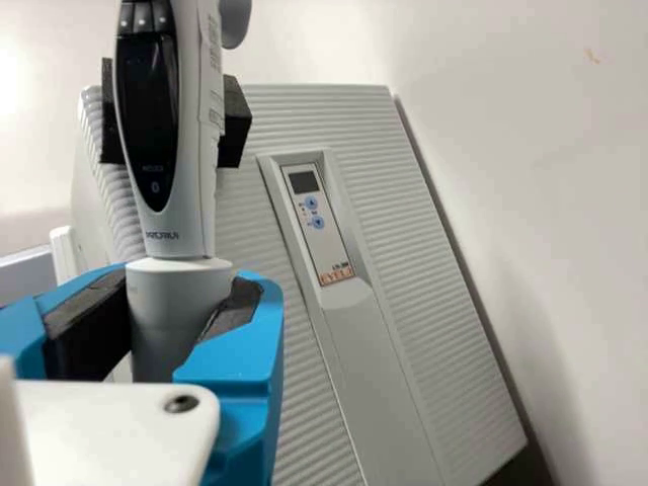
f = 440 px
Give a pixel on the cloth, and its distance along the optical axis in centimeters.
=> This photo doesn't show any cloth.
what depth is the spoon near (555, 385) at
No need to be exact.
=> I don't see any spoon in this image.
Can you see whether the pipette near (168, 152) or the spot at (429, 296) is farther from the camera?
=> the spot at (429, 296)
